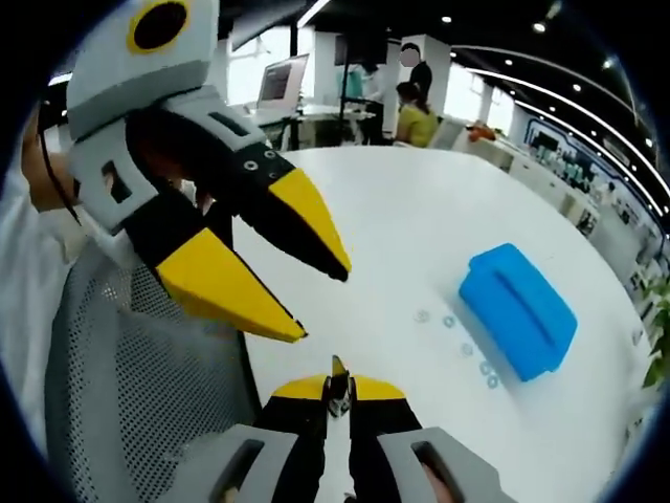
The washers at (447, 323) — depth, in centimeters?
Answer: It's 22.2 cm away.
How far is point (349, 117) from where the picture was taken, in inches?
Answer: 67.2 in or so.
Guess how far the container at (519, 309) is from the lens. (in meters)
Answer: Roughly 0.229 m.
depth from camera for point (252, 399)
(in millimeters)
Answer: Around 166 mm.
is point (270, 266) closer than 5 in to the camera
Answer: No
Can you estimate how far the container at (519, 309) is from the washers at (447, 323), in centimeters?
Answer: Approximately 13.2 cm.
